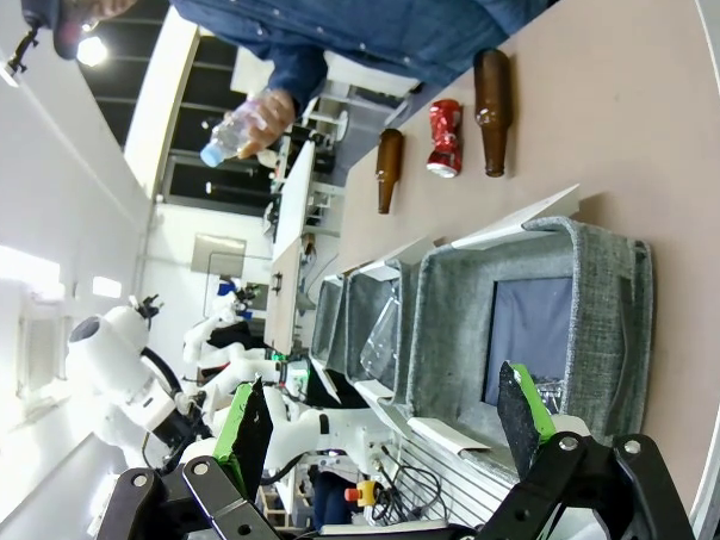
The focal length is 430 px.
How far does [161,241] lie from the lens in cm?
496.3

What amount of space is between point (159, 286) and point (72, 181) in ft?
8.120

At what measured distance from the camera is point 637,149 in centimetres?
34.9

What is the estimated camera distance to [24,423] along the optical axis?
1.968 m

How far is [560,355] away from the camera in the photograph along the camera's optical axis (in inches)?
16.48

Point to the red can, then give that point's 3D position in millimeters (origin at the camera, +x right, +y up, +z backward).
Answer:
[445,136], at (141, 223, -690)

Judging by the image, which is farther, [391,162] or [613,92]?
[391,162]

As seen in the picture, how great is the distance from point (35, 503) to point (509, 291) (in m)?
3.067

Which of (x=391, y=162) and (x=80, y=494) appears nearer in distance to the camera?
(x=391, y=162)

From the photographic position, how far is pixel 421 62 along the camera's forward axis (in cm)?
76.8

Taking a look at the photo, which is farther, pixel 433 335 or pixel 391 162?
pixel 391 162

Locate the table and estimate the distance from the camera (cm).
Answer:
(651, 107), 33.0 cm

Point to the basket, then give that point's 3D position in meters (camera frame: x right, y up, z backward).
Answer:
(603,287), at (0.187, -0.013, -0.296)

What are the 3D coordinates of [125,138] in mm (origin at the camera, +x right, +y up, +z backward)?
(-2825, 1591, -4548)

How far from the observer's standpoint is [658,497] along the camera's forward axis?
68mm

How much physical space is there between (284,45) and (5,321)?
7.288 feet

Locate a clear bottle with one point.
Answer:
(228,134)

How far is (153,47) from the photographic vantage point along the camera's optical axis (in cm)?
442.6

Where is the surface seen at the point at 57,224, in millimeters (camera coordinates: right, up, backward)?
(-2107, 328, -2502)

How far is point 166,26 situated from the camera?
4502mm

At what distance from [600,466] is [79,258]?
371.6 centimetres
